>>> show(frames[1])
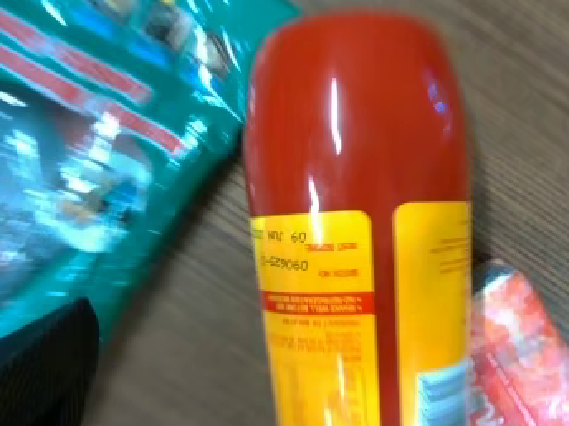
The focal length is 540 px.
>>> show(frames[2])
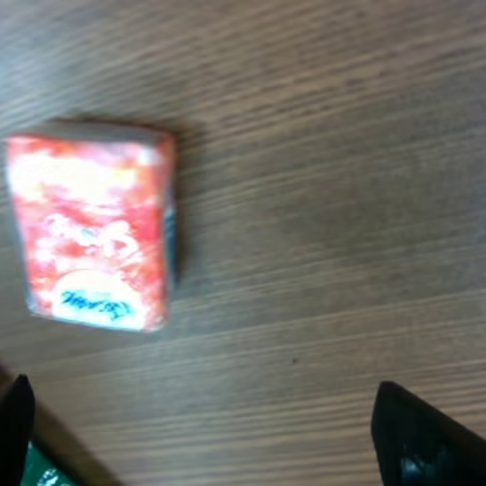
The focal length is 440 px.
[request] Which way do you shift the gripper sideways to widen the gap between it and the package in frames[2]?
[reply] right
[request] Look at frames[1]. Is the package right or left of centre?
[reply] left
